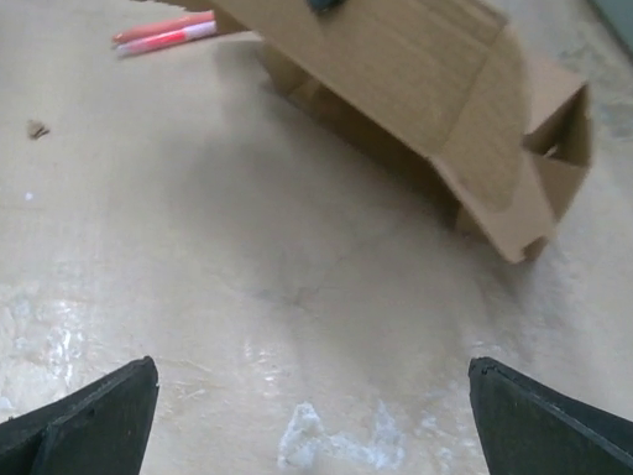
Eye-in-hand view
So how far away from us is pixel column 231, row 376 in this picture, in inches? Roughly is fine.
Approx. 11 inches.
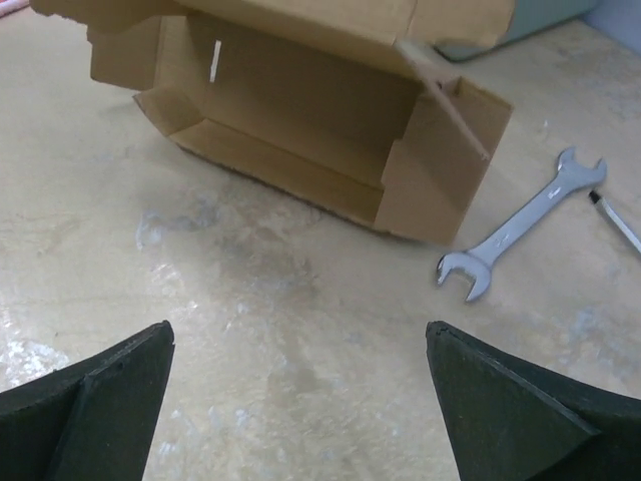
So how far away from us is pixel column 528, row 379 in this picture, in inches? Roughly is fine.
Approx. 4 inches.
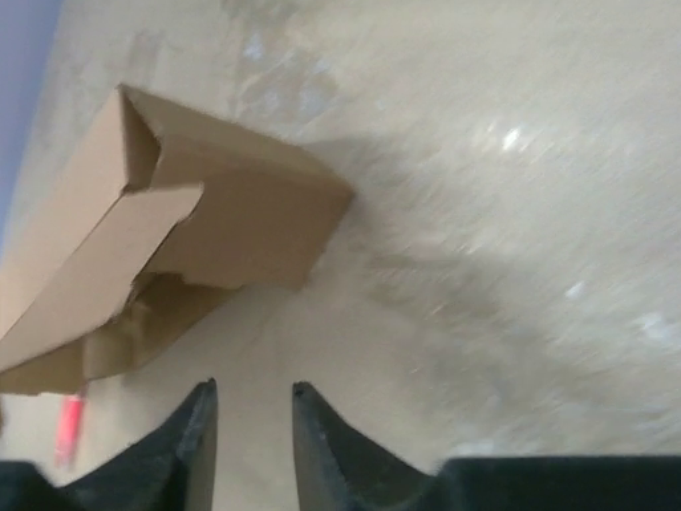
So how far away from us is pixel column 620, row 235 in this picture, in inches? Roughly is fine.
Approx. 7 inches.
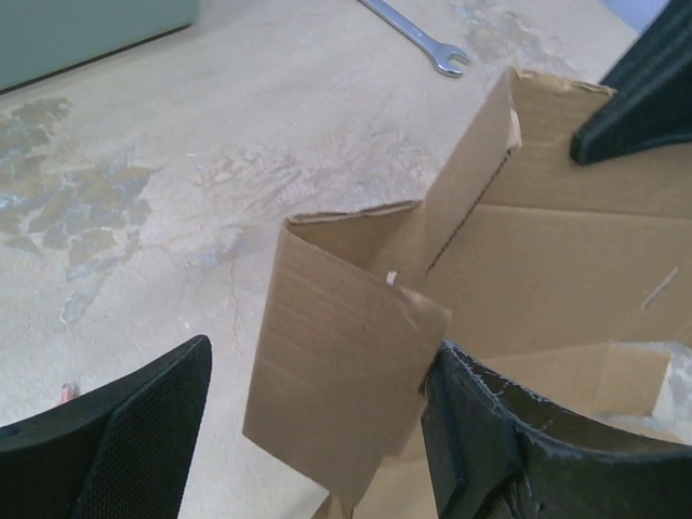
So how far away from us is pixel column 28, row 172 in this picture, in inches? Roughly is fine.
Approx. 12 inches.
